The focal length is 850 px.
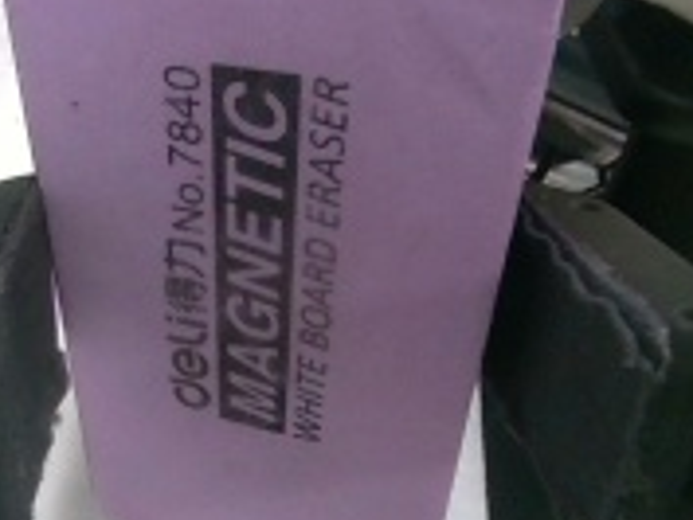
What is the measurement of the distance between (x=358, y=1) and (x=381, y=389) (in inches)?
1.78

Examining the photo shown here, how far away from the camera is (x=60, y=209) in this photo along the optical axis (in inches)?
3.89

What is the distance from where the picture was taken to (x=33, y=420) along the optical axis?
0.089 m

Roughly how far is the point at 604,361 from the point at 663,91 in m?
0.282

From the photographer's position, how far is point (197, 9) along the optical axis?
0.273 feet

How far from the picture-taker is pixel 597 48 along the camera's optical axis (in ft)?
1.201

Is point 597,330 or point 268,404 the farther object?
point 268,404

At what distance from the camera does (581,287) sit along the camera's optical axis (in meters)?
0.090

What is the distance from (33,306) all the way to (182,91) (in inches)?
1.15

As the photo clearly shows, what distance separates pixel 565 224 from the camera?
99 mm

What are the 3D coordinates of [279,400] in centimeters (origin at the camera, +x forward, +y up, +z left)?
(10.6, -1.8, 0.9)

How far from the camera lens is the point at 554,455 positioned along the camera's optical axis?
0.094 metres

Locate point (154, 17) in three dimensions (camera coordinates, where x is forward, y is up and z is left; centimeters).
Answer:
(8.4, 2.4, 1.9)

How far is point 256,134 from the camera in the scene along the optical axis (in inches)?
3.52

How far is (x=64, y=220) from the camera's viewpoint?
99 mm

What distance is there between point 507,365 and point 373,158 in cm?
3.2

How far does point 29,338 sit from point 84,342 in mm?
18

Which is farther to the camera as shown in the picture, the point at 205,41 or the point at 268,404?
the point at 268,404

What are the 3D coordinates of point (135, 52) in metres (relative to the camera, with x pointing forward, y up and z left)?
(0.087, 0.021, 0.022)
